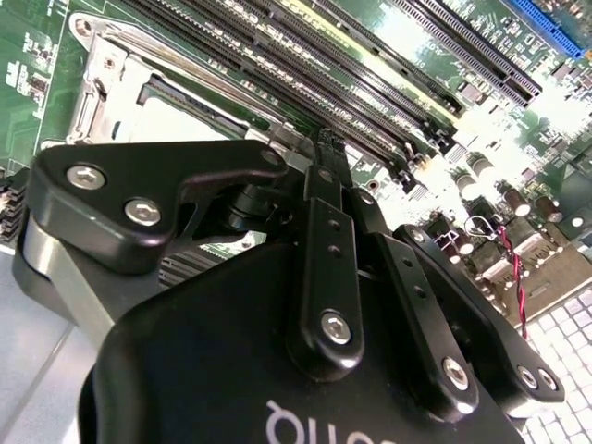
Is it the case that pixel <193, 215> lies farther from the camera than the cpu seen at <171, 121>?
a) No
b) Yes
a

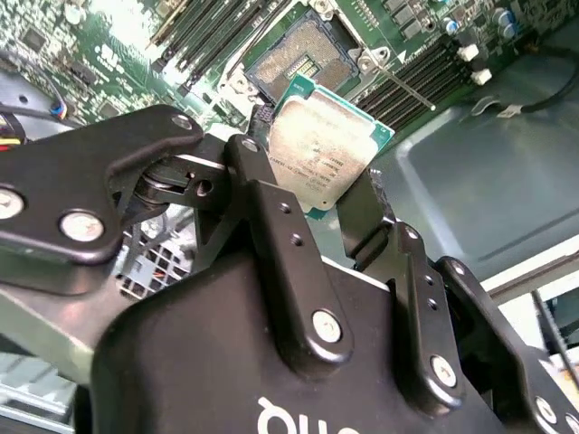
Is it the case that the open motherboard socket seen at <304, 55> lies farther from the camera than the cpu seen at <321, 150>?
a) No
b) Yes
b

